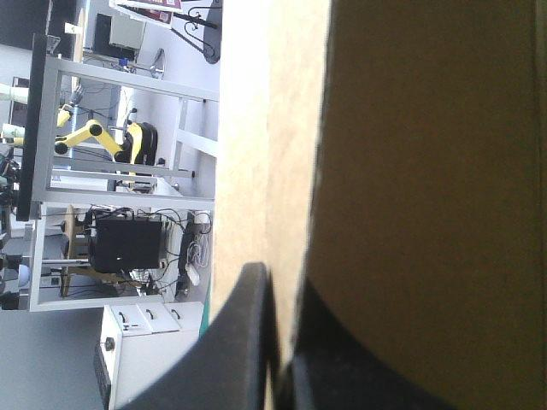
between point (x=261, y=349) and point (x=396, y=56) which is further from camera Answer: I think point (x=396, y=56).
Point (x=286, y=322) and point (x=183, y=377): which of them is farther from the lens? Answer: It would be point (x=286, y=322).
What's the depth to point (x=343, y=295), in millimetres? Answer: Roughly 97 millimetres from the viewpoint.
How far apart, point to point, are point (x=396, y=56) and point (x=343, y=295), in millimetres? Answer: About 57 millimetres.
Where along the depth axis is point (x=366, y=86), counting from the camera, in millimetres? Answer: About 98 millimetres from the camera.
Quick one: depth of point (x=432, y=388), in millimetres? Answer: Looks like 104 millimetres.
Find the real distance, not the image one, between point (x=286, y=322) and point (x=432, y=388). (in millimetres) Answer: I'd say 44 millimetres.
